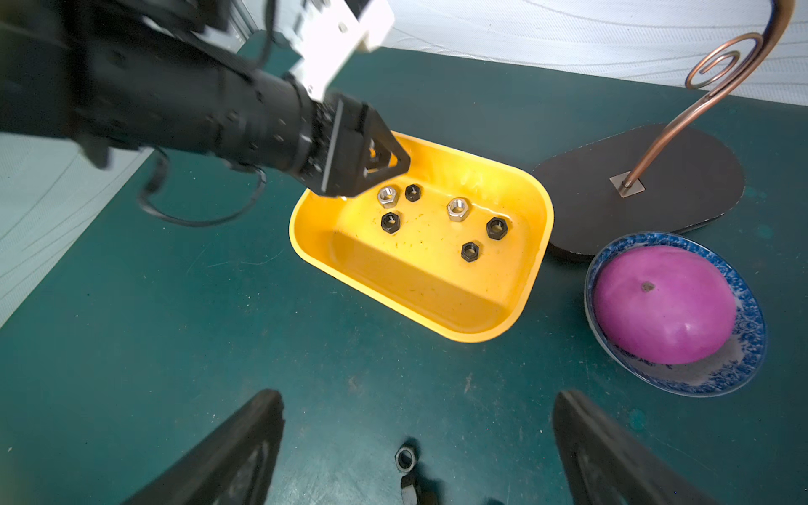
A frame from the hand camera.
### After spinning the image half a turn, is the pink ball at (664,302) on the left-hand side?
Yes.

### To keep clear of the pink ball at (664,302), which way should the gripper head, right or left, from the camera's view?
Left.

